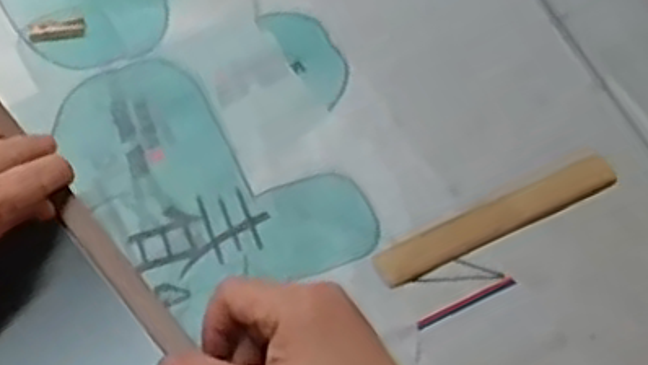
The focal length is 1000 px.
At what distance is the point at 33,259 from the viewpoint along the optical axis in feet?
1.570

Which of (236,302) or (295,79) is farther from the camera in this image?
(295,79)

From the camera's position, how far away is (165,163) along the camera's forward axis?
22.12 inches

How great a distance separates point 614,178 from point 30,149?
1.032 feet

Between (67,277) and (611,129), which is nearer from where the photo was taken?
(67,277)

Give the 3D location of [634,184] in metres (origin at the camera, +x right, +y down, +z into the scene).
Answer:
(0.169, 0.001, 0.559)

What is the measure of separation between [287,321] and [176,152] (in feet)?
0.536

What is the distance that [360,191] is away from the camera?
55.5 centimetres

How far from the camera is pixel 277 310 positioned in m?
0.443

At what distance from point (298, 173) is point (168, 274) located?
0.094 meters

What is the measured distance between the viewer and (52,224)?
486mm

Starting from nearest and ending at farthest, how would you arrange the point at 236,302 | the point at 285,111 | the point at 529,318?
the point at 236,302 → the point at 529,318 → the point at 285,111

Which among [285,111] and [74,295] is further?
[285,111]

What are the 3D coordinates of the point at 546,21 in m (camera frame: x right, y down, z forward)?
(0.138, -0.100, 0.632)

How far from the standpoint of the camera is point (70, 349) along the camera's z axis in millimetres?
458

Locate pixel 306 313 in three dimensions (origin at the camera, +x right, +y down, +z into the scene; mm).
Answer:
(-8, 58, 442)

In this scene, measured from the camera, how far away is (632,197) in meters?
0.554

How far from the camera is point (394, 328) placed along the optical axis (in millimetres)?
512

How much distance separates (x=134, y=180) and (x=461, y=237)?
0.184 meters

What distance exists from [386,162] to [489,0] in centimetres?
15.5

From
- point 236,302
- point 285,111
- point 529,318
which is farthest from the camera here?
point 285,111

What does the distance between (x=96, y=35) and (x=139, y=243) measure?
0.502 feet

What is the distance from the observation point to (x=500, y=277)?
1.719ft
